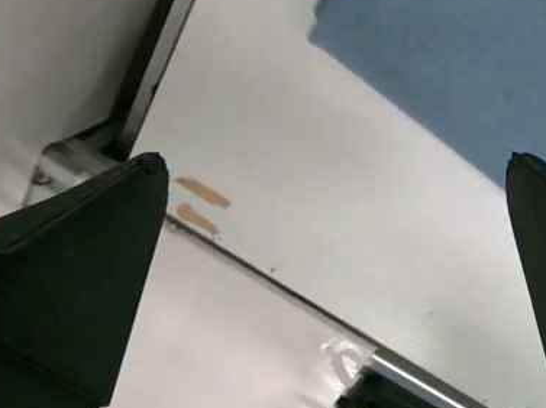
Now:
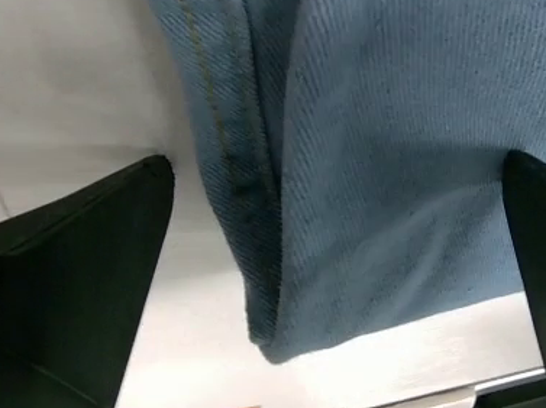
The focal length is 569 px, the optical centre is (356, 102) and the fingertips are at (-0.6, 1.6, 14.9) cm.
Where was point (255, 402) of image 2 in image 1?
[230, 195]
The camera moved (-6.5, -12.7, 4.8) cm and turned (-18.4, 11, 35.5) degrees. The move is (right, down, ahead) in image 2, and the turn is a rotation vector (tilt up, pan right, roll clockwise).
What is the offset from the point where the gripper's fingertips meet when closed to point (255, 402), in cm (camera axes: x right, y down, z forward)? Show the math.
Match in image 1: (230, 195)
Lens distortion: small
With the camera's turn undone = (230, 195) rotated by (18.4, -11, -35.5) degrees = (145, 114)
Shift in y = 114 - 402 = -288 px
Pixels from centre = 114 - 102 = 12 px
Depth = (focal length × move down - pixels from centre × move ahead) / shift = (569 × (-12.7) - 12 × 4.8) / (-288) = (-7226.3 - 57.6) / (-288) = -7283.9 / (-288) = 25.3 cm
Right of the camera ≈ -4.5 cm
Down from the camera ≈ 13.5 cm
Offset = (right, down, depth) - fingertips = (-4.5, 13.5, 25.3) - (-0.6, 1.6, 14.9) = (-3.9, 11.9, 10.4) cm
Would closing now pinch that exact spot? no
